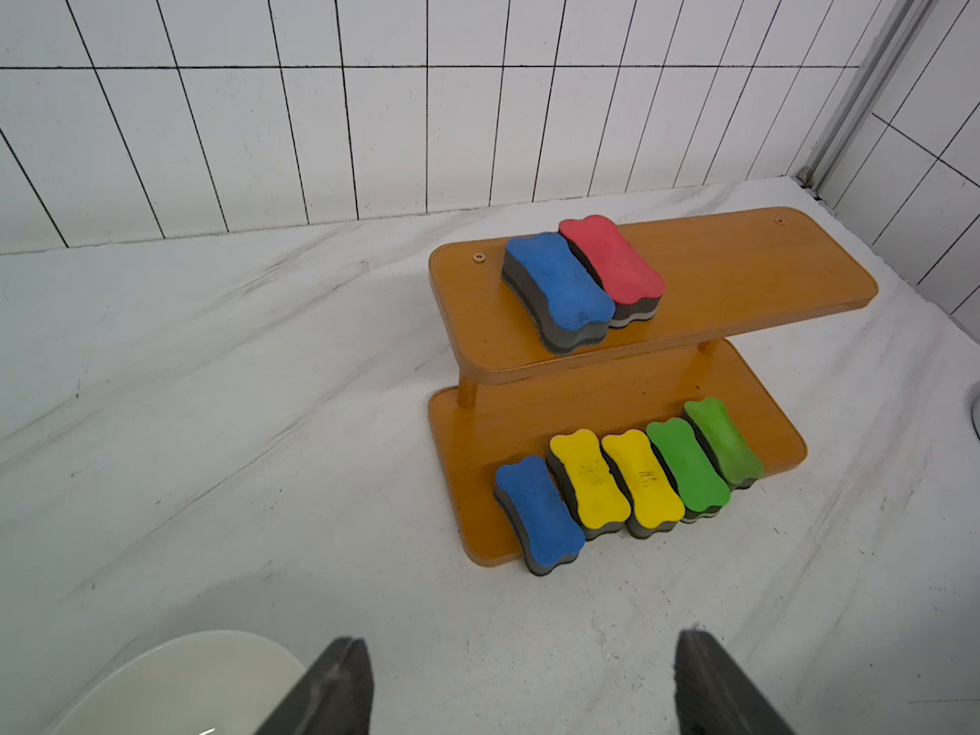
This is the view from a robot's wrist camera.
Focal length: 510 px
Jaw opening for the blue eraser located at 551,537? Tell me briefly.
Close to 3.6 centimeters.

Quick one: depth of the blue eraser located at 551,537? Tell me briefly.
Around 32.1 centimeters.

